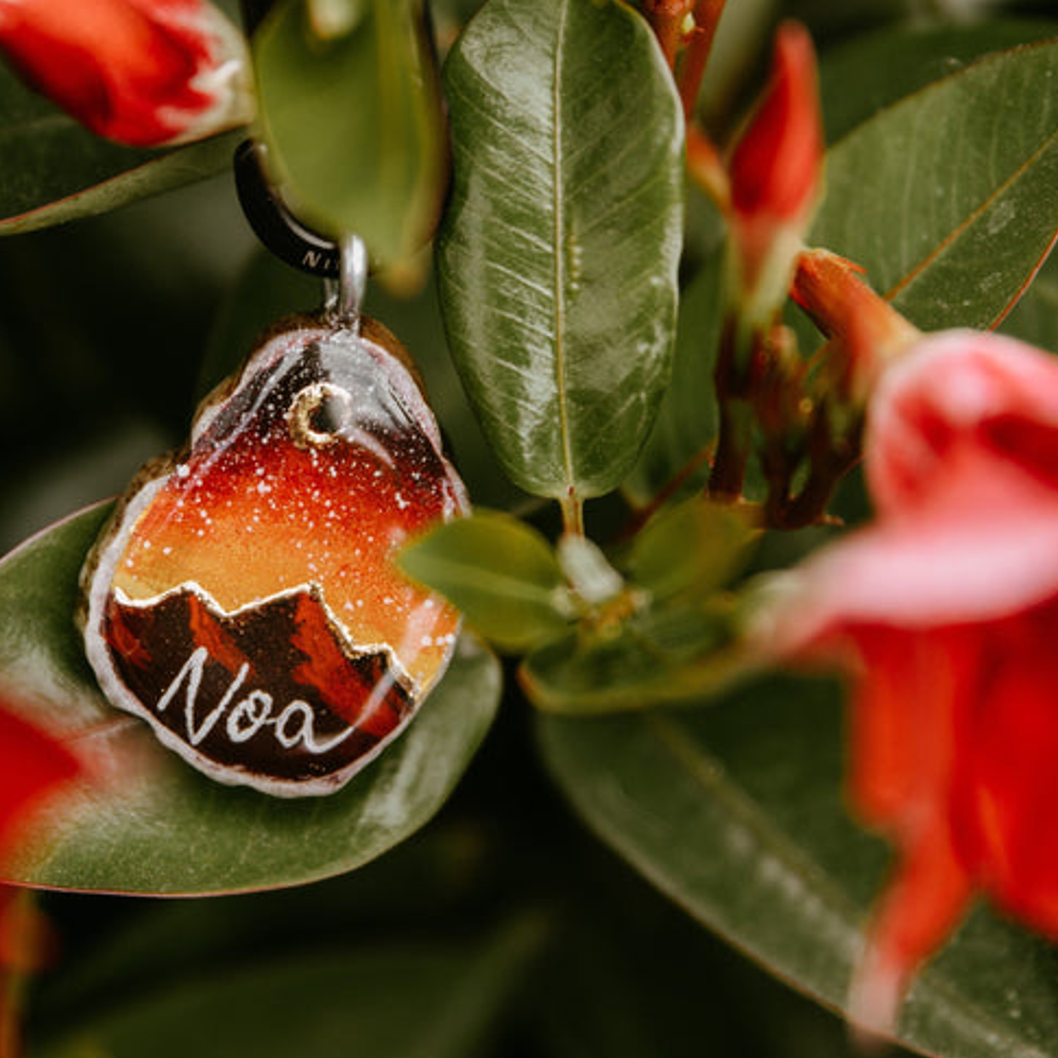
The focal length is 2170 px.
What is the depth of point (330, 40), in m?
0.157
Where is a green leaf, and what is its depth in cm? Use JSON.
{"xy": [821, 882], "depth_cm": 19.7}
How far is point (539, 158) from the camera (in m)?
0.168
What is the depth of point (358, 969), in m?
0.276
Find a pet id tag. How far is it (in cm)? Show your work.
Location: (282, 566)
Edges: (219, 777), (358, 321)
Size in the image = √((358 − 219)² + (777 − 321)²) = 477 px
Physical size ≈ 3.7 cm
Distance from the camera = focal length × physical size / size in the image = 2170 × 3.7 / 477 = 16.8 cm
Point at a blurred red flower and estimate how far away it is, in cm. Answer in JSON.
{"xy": [105, 42], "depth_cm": 15.4}
